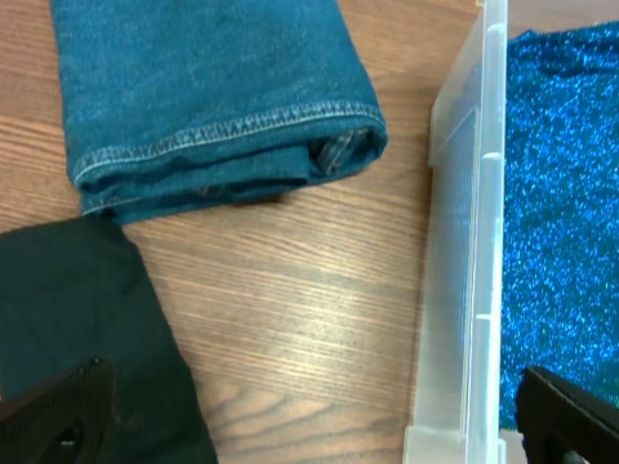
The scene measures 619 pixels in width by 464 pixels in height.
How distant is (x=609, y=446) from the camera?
6.5 centimetres

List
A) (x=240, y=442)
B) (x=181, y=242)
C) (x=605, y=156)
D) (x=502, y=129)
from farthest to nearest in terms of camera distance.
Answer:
(x=181, y=242), (x=240, y=442), (x=605, y=156), (x=502, y=129)

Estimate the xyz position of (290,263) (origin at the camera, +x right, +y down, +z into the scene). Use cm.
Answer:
(-1.4, 2.4, 31.4)

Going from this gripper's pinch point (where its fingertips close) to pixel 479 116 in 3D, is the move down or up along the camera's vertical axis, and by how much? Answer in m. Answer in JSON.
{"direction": "up", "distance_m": 0.096}

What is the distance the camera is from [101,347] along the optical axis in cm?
25.2

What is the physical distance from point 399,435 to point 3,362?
0.832ft

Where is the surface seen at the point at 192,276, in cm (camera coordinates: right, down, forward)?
(-8.4, 3.2, 30.3)

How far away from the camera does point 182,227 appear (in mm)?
312

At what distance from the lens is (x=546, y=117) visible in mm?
249

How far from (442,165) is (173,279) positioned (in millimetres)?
215

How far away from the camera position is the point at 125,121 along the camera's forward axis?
0.872 feet

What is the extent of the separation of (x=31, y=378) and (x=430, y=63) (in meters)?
0.387

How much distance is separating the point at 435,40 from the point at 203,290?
307 mm

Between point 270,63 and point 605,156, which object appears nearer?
point 605,156

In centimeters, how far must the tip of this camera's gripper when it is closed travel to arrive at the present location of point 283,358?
20.8

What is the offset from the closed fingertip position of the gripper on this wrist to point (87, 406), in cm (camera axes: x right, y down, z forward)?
(-4.6, 0.2, -1.0)

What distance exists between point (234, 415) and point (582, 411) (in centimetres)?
24.9

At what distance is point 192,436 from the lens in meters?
0.250

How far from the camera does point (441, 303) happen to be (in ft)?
0.931

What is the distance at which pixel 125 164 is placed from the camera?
0.245 metres

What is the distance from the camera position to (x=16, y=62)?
33.5 cm

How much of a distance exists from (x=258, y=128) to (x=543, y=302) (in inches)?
7.75

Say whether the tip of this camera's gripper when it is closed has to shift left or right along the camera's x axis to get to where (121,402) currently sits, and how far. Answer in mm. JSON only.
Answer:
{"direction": "left", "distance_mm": 110}

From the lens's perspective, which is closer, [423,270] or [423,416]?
[423,416]

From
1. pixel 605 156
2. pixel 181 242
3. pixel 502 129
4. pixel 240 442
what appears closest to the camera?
pixel 502 129

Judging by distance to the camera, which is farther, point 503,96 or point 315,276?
point 315,276

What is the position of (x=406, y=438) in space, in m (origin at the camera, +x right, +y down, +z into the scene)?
(0.067, 0.143, 0.287)
